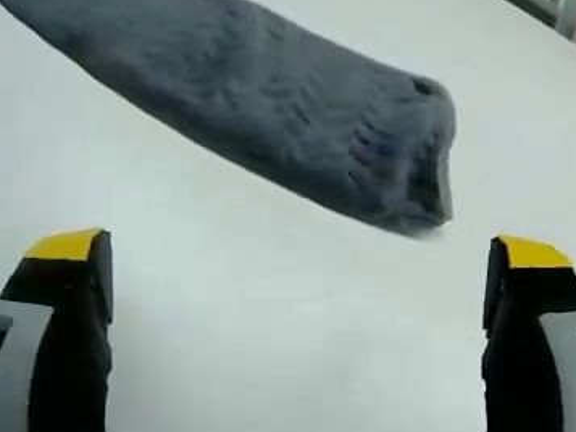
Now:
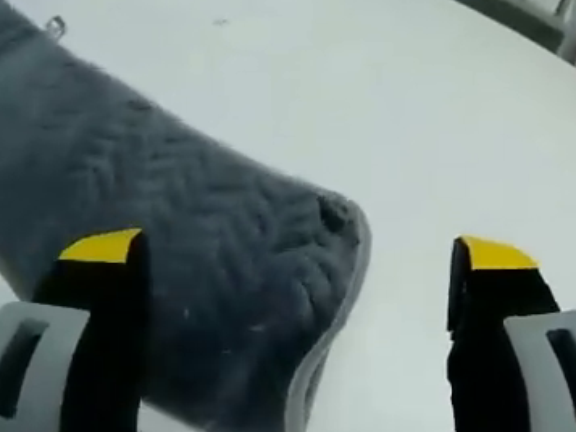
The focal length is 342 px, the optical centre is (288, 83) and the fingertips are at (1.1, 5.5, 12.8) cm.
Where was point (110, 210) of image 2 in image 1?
[279, 76]
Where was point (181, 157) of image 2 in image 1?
[319, 47]
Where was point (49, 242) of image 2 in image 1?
[233, 98]
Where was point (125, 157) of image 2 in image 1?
[279, 44]
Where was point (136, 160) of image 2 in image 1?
[289, 46]
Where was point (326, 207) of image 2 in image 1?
[417, 82]
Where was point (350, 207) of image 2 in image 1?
[433, 81]
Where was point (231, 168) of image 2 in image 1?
[352, 56]
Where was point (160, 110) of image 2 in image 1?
[288, 19]
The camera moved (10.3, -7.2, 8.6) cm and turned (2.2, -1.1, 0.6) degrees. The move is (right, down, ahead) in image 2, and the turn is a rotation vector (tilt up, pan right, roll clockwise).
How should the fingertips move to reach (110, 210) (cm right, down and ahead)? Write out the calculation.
Match in image 1: (279, 76)
Lens distortion: too large to triangulate
Depth ≈ 17.6 cm
Right of the camera ≈ -10.7 cm
Down from the camera ≈ 7.7 cm
Offset = (right, down, depth) - fingertips = (-10.7, 7.7, 17.6) - (1.1, 5.5, 12.8) = (-11.8, 2.2, 4.8) cm
If I closed now, would that point be between the fingertips? no
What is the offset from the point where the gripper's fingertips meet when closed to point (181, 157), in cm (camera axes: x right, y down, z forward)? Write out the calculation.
Match in image 1: (319, 47)
Lens distortion: small
With the camera's turn undone = (319, 47) rotated by (-2.2, 1.1, -0.6) degrees = (325, 60)
Parallax in x = 325 - 181 = 144 px
Pixels from centre = 325 - 288 = 37 px
Depth = (focal length · move right - pixels from centre · move ahead) / parallax = (342 · 10.3 - 37 · 8.6) / 144 = (3522.6 - 318.2) / 144 = 3204.4 / 144 = 22.3 cm
Right of the camera ≈ -7.3 cm
Down from the camera ≈ 5.0 cm
Offset = (right, down, depth) - fingertips = (-7.3, 5.0, 22.3) - (1.1, 5.5, 12.8) = (-8.4, -0.5, 9.5) cm
If I closed now, would that point be between the fingertips? no
